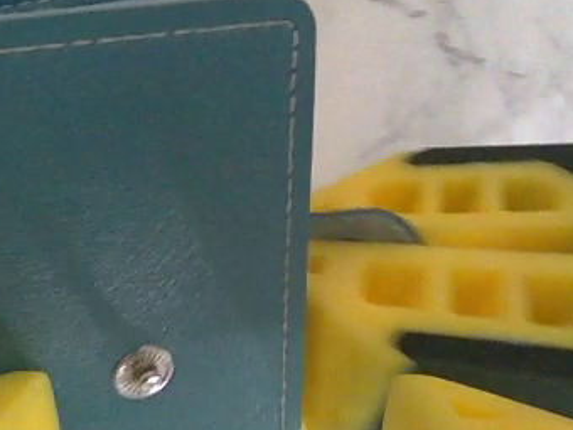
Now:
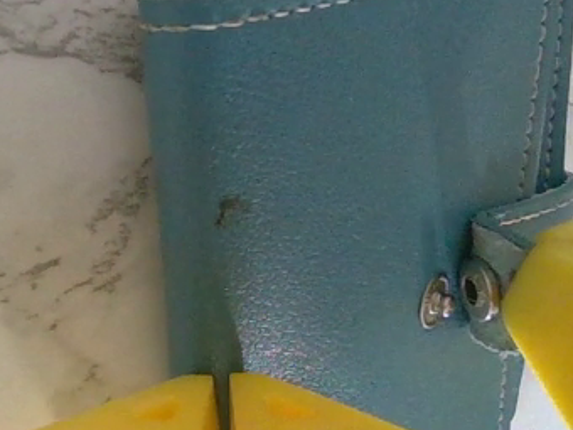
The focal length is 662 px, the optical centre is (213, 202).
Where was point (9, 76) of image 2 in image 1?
out of view
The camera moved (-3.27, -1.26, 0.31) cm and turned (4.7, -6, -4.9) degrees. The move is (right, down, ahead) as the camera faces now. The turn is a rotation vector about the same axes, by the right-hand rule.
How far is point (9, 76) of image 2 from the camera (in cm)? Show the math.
In image 1: out of view, so can't triangulate
Depth: about 7.0 cm
